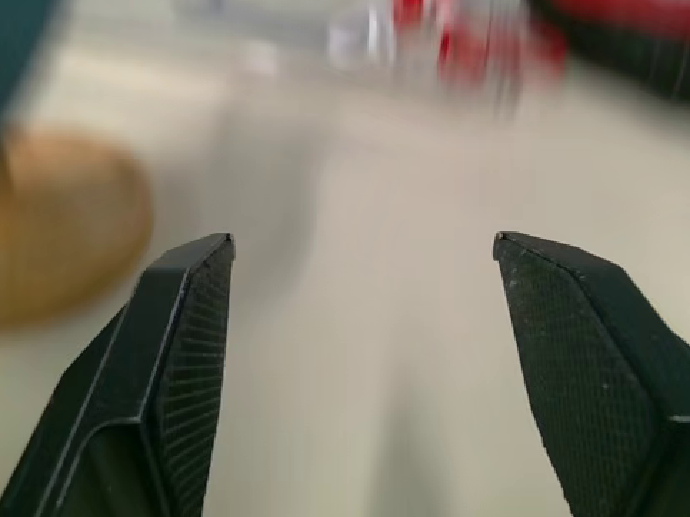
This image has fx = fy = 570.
Query: Does the spot at pixel 525,366 appear closer to the camera than the spot at pixel 627,419 in this picture? Yes or no?
Result: No.
Query: Based on this photo, what's the distance between the spot at pixel 310,137 and the spot at pixel 397,14 in m?
Result: 0.158 meters.
Query: What depth does the camera see the spot at pixel 310,137 at in m?
Result: 0.305 meters.
Query: Depth-wise, the spot at pixel 592,273 or the spot at pixel 397,14: which comes first?
Result: The spot at pixel 592,273.
Query: Find the distance between the spot at pixel 385,404 and the camera. Use m.
Result: 0.181 meters.
